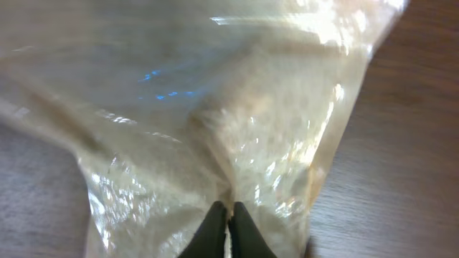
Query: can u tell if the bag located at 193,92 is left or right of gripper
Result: I'd say left.
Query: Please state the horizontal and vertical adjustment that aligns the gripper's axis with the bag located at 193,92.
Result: It's 0.017 meters to the left and 0.038 meters up in the gripper's frame.
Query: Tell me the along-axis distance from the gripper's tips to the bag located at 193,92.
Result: Close to 0.043 meters.
